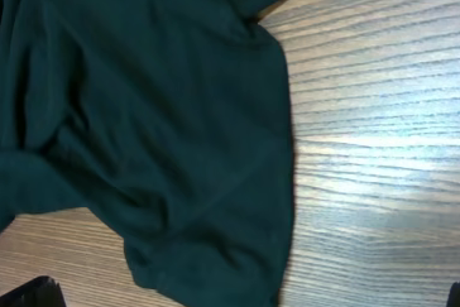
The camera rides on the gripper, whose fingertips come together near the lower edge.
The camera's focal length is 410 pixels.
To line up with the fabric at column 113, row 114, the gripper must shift left.
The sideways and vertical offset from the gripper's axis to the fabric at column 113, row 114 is 13.3 cm left and 5.6 cm down.
